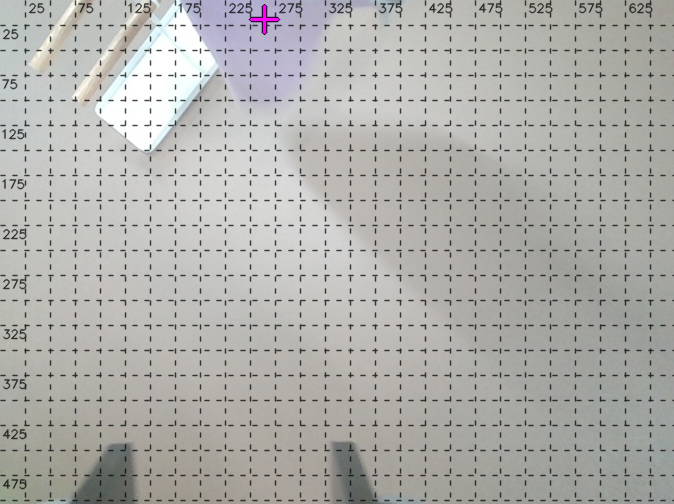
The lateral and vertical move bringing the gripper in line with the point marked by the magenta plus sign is 1 cm right and 19 cm up.
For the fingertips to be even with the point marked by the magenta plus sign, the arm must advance 17 cm.
